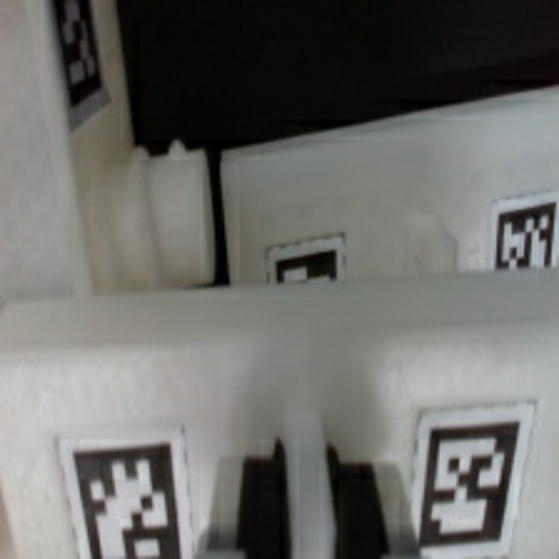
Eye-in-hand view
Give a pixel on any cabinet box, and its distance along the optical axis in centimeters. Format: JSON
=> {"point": [400, 200], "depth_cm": 12.7}
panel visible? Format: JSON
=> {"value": true}
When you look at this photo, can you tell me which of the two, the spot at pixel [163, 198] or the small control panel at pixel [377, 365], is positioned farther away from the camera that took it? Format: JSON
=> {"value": null}
